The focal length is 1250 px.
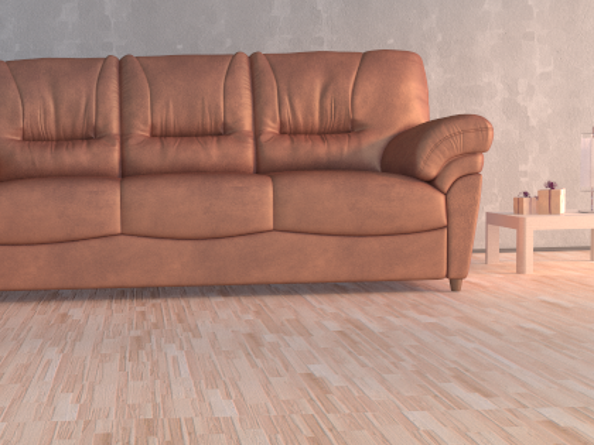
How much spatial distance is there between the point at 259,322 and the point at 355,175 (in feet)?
3.13

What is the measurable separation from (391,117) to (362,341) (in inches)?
78.7

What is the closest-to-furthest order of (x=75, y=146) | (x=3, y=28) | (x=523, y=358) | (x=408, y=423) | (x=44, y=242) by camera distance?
(x=408, y=423) → (x=523, y=358) → (x=44, y=242) → (x=75, y=146) → (x=3, y=28)

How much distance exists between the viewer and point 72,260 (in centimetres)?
455

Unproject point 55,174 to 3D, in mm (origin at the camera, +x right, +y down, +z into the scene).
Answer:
(-989, -200, 5104)

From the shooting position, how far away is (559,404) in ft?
8.64

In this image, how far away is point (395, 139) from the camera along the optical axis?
17.3ft

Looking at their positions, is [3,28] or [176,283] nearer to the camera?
[176,283]

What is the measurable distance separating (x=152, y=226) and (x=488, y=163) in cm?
247

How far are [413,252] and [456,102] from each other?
1.94 m

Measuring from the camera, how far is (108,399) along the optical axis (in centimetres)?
271

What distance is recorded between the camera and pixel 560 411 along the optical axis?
101 inches

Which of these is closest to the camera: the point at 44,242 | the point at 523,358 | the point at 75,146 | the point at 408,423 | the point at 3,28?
the point at 408,423

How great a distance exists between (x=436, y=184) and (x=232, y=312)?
99 cm

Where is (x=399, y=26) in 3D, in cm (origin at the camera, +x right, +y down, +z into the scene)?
(50, -97, 642)

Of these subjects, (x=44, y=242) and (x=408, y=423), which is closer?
(x=408, y=423)

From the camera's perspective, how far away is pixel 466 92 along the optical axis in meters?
6.48

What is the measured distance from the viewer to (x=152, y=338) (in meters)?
3.62

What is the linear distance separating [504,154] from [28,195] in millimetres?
2853

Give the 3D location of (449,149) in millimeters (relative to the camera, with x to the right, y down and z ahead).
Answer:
(547, -264, 4695)

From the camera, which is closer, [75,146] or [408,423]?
[408,423]

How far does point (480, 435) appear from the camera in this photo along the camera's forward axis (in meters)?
2.35

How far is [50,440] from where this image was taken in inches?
90.9
